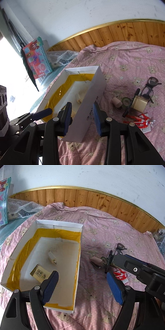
The camera is separated from the gold square box at pixel [139, 103] by 20.3 centimetres.
Along the camera's viewing axis, the surface at [138, 43] is 39.6 centimetres out.
The gold square box at pixel [139, 103] and the surface at [82, 35] sit about 67.6 centimetres from each other.
The estimated depth of the surface at [98, 75] from the camera is 31.2 centimetres.
From the viewpoint of this photo, the surface at [88, 136] is 25.5 centimetres away.
